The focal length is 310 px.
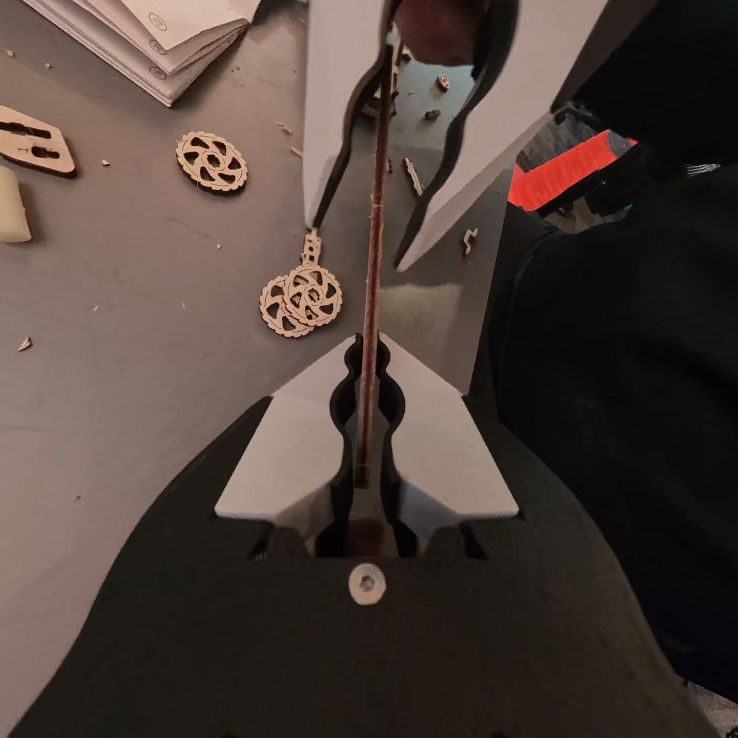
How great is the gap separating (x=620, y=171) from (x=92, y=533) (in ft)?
3.110

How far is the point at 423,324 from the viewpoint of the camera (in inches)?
8.44

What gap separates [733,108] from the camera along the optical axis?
228 millimetres

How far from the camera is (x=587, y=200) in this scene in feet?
6.880

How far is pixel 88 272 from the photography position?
126 millimetres

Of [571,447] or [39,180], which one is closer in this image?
[39,180]

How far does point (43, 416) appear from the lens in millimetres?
112

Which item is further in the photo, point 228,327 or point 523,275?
point 523,275

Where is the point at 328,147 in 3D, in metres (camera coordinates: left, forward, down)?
(0.013, 0.096, -0.069)

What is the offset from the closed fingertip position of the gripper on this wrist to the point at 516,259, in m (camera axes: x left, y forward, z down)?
(-0.141, 0.145, -0.090)

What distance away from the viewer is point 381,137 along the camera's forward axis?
0.112 meters

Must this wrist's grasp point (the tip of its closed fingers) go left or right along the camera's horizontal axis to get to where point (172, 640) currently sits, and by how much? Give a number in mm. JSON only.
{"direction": "left", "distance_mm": 28}

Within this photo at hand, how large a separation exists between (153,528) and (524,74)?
146mm

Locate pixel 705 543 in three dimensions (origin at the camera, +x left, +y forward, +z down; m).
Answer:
(-0.178, 0.164, 0.092)

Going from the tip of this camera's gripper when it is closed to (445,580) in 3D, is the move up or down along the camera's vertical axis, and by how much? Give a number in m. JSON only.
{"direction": "down", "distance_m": 0.049}

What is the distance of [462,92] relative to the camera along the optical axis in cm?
29.0

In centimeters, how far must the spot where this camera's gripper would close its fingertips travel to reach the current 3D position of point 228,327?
6.8

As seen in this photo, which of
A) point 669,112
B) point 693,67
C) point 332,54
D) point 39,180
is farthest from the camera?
point 669,112

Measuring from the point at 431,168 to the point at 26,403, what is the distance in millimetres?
281

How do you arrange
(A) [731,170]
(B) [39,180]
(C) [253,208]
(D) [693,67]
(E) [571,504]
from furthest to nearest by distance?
(D) [693,67] > (A) [731,170] > (C) [253,208] > (B) [39,180] > (E) [571,504]

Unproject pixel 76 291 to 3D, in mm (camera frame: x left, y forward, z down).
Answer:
(116, 123, -31)

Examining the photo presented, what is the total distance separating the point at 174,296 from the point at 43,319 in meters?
0.044

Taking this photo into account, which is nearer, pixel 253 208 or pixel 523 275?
pixel 253 208

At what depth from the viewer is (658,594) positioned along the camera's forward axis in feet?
0.633

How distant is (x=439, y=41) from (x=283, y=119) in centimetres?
9.7

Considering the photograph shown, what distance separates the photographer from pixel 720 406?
0.154 meters

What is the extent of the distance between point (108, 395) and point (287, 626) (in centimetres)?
12.3
